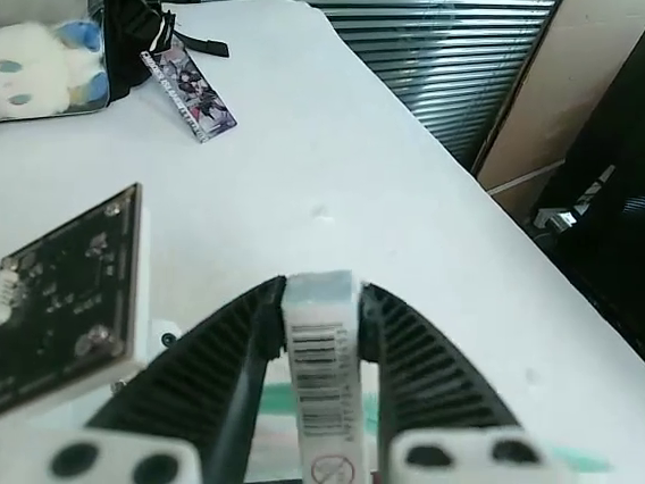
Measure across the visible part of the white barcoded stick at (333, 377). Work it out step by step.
True size ~ 1.7 cm
Opposite edges: (291, 379), (359, 376)
Apparent size = sqrt((359 - 291)**2 + (379 - 376)**2) = 68 px
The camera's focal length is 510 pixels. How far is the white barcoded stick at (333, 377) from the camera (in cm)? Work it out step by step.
Depth = focal length * true size / apparent size = 510 * 1.7 / 68 = 12.8 cm
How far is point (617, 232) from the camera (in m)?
0.657
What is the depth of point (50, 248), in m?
0.120
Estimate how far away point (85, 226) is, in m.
0.118
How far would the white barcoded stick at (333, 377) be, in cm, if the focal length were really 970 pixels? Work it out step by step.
Depth = focal length * true size / apparent size = 970 * 1.7 / 68 = 24.2 cm
